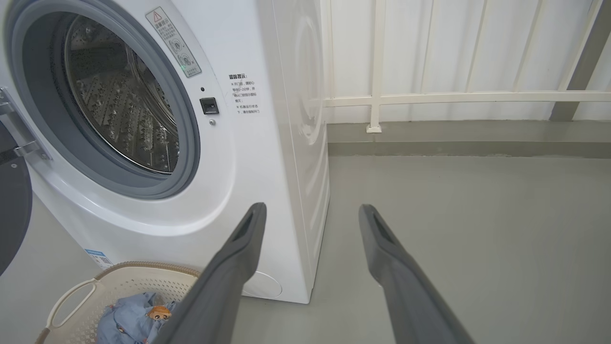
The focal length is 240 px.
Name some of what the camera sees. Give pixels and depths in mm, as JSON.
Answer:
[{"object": "white railing", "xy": [453, 97], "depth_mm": 983}]

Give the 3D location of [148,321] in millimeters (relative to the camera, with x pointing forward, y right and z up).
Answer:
(461, -309, -304)

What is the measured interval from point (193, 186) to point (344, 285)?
40.5 centimetres

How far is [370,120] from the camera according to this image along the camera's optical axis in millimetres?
1102

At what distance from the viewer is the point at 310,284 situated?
49.3cm

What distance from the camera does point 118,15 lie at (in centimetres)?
26.7

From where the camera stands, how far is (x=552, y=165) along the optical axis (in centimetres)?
86.5

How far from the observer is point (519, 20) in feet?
2.652

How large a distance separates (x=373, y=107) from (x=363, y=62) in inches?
7.61

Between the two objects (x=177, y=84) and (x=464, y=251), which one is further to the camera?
(x=464, y=251)

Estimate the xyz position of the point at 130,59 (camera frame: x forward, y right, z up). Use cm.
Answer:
(57.4, -42.7, 27.2)

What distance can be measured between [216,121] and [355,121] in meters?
0.947

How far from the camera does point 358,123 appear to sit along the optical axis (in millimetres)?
1172

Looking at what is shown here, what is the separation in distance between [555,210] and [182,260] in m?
1.034

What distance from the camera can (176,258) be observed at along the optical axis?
1.654 feet

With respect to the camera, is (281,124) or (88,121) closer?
(281,124)

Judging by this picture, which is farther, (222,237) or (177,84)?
(222,237)

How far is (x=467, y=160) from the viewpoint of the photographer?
3.196 ft
